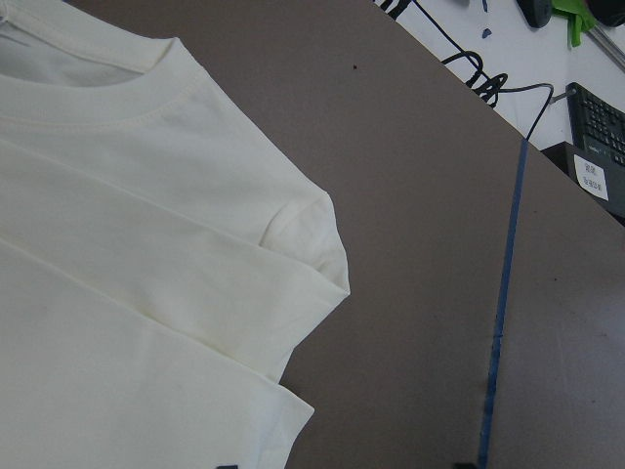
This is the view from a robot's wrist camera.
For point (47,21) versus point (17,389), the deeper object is point (47,21).
